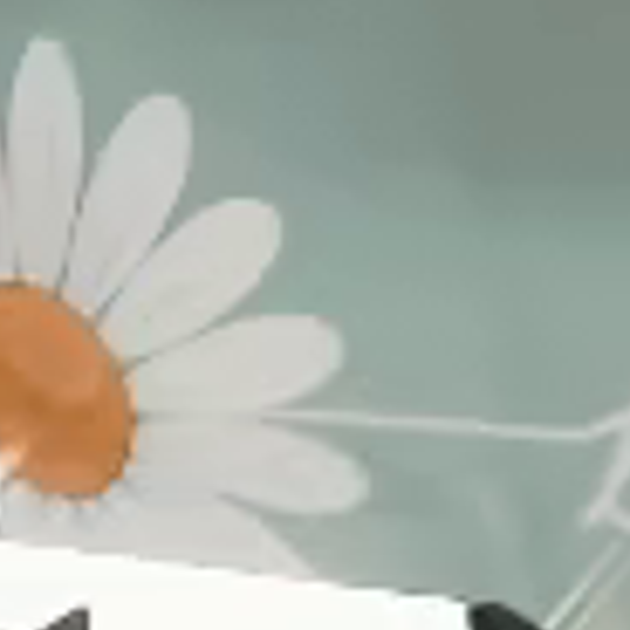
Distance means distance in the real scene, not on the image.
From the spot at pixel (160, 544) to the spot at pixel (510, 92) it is 10.6 cm.
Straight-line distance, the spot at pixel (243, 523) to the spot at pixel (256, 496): 0.7 cm.
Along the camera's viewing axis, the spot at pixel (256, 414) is 24.2 cm out.
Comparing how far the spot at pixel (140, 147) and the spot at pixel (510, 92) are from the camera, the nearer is the spot at pixel (510, 92).
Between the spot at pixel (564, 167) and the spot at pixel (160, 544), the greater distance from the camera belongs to the spot at pixel (160, 544).
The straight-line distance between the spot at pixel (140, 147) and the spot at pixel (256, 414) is 4.5 cm.
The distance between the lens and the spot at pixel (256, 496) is 24.8 cm.
